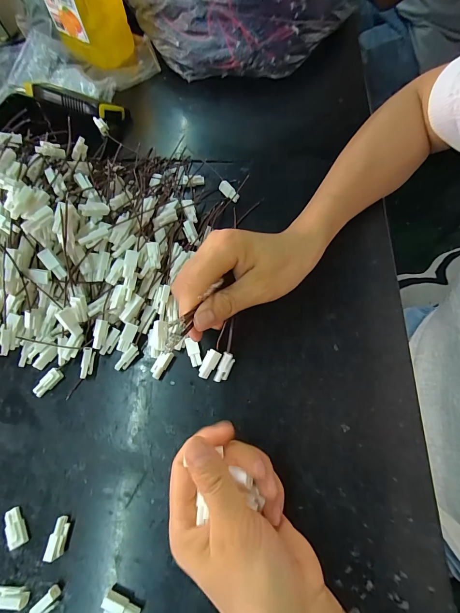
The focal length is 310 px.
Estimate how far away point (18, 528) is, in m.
0.219
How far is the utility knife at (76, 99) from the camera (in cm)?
37.5
